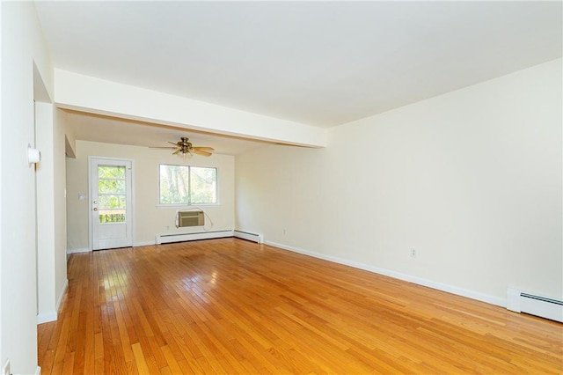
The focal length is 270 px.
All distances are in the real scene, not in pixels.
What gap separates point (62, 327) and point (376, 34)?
12.2 feet

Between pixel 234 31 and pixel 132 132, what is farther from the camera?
pixel 132 132

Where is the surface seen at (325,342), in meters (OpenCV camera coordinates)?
(0.37, 1.29, 2.23)

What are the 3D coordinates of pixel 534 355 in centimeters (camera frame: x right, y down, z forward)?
(194, 129, 207)

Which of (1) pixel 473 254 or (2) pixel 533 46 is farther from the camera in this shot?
(1) pixel 473 254

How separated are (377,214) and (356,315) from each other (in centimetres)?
186

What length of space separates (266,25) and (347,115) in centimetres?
254

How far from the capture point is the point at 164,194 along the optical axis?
22.9ft

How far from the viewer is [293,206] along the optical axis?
5.87m

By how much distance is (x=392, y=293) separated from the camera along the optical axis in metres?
3.32

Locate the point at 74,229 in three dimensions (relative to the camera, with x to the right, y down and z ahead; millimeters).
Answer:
(-4444, 896, 5773)

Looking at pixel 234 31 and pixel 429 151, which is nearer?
pixel 234 31

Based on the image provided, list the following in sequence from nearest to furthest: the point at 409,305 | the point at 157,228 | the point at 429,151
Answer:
the point at 409,305 < the point at 429,151 < the point at 157,228

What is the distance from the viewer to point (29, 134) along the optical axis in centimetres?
170

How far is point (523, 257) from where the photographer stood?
2791mm

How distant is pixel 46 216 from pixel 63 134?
1361mm

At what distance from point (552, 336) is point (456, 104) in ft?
8.17

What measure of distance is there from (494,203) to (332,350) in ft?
7.90

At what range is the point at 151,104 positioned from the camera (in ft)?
10.4

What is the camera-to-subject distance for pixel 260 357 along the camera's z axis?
80.0 inches

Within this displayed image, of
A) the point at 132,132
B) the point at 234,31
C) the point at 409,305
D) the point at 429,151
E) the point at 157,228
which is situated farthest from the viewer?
the point at 157,228

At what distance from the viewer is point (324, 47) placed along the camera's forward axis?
2.29 meters

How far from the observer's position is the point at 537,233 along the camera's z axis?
2699 mm
